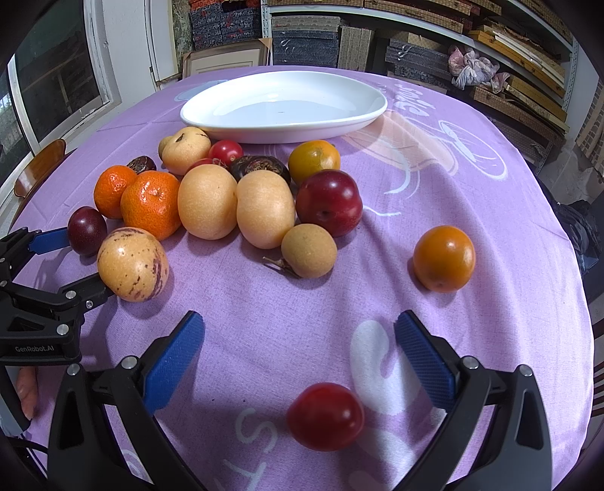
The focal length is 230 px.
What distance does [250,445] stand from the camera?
7.6 centimetres

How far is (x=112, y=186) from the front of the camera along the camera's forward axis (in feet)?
0.43

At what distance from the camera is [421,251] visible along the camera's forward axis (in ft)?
0.37

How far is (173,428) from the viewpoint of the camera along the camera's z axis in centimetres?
7.7

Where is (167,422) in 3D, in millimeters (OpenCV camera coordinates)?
(-67, 88, 78)

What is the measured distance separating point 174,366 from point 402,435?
10.7 cm

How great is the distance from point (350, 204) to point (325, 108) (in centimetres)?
21.5

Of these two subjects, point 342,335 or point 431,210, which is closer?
point 342,335

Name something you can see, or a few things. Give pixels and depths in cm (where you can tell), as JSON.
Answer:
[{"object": "longan", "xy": [308, 250], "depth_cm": 11.4}, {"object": "small red tomato", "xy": [325, 416], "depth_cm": 6.8}, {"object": "empty white oval plate", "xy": [283, 108], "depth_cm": 26.5}, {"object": "orange fruit", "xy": [444, 258], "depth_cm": 10.3}, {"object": "red plum", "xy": [329, 202], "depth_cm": 12.2}, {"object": "wooden chair", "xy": [38, 170]}]

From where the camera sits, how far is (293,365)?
0.333ft

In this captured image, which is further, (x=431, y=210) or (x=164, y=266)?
(x=431, y=210)

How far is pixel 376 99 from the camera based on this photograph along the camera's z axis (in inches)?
9.54

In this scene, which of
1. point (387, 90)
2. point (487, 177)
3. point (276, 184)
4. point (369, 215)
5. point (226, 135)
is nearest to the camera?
point (276, 184)

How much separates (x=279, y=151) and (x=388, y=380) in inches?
7.85

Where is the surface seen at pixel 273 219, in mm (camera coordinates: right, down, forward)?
(-13, -15, 117)

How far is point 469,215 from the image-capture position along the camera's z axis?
0.478ft

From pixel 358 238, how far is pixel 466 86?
1.32 m

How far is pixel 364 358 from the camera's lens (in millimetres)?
101
